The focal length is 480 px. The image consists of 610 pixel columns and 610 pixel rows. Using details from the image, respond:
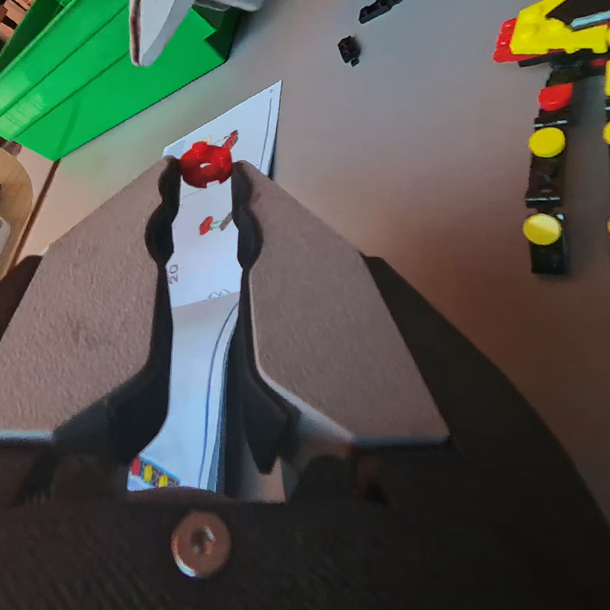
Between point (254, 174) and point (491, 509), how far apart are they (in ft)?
0.27

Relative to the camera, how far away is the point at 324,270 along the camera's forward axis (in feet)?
0.31

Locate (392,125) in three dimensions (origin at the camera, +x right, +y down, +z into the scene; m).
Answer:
(0.035, -0.076, 0.198)

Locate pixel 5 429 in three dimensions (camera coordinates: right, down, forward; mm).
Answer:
(-40, 16, 62)

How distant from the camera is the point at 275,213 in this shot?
106 mm

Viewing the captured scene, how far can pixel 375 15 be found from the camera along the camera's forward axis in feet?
0.76

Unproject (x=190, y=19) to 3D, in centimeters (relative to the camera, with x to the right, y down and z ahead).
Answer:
(-7.3, -18.6, 27.2)

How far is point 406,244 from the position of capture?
17.5 cm

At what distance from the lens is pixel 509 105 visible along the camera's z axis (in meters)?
0.17

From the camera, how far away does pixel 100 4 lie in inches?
10.14

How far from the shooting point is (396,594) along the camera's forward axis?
0.06m

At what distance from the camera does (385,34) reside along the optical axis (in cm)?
22.3

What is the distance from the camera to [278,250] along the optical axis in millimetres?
96
